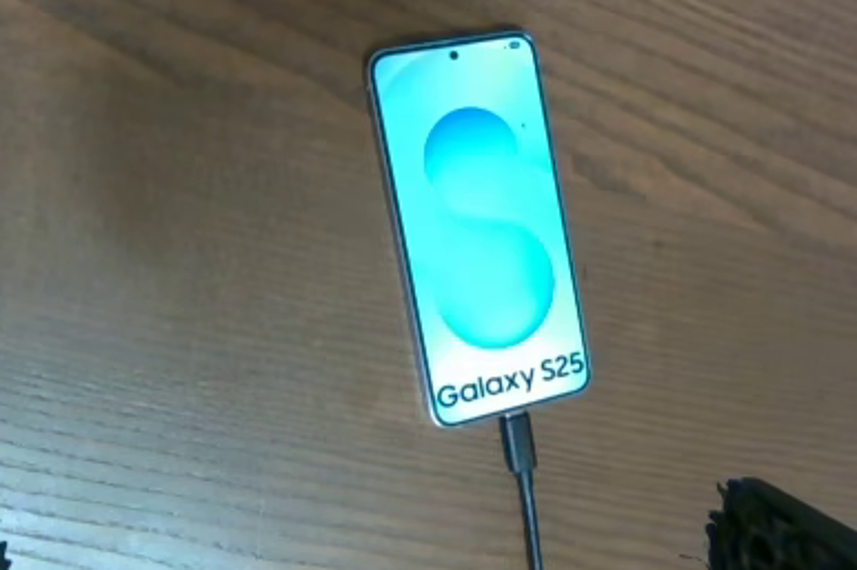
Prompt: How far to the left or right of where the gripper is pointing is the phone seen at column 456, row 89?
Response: 4.7 centimeters right.

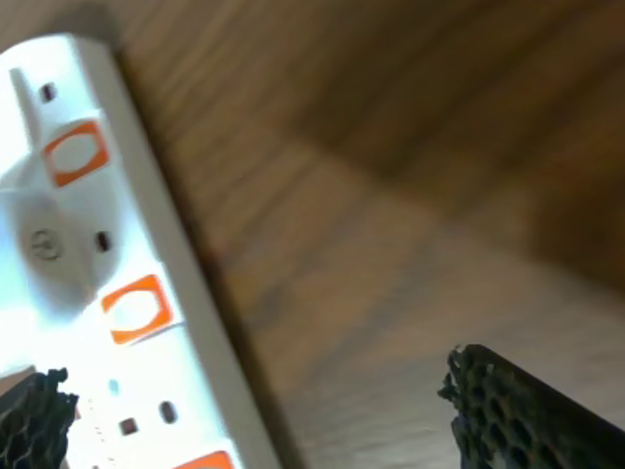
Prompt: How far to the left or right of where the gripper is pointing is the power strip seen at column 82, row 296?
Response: 4.4 centimeters left.

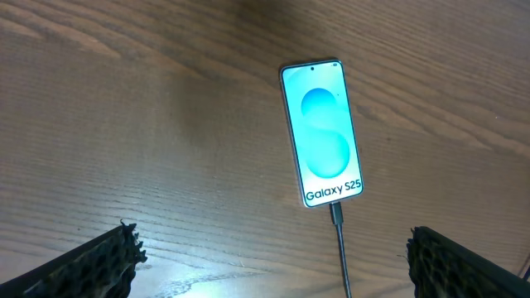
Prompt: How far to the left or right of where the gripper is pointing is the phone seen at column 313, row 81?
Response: 4.7 centimeters right.

